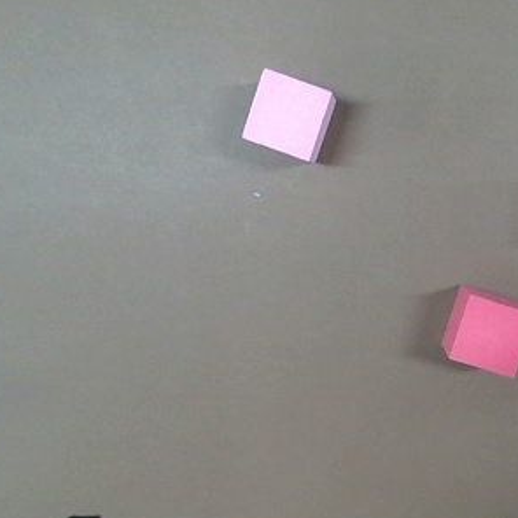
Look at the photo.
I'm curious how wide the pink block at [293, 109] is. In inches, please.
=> 2.5 inches.
